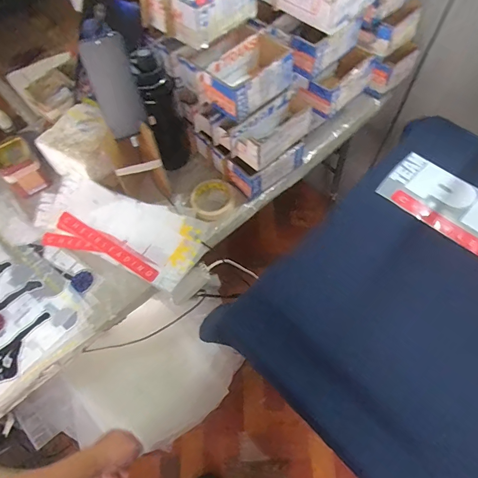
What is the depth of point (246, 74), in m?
0.699
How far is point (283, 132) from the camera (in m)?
0.740
